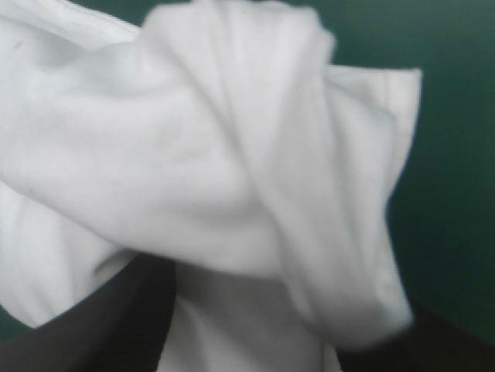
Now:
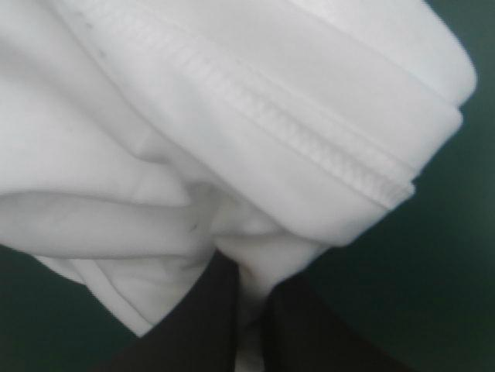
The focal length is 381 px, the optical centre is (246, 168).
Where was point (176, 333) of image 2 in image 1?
on the gripper
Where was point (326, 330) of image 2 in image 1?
on the gripper
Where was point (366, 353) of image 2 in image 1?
on the gripper
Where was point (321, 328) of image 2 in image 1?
on the gripper
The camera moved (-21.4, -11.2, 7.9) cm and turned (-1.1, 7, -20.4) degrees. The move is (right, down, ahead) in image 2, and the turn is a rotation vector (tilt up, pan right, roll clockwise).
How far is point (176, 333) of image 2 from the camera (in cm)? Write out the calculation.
In image 1: it moves with the camera, so can't triangulate
Depth by eye ≈ 7.1 cm
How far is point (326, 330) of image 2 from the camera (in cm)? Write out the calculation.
In image 1: it moves with the camera, so can't triangulate
Depth by eye ≈ 7.3 cm
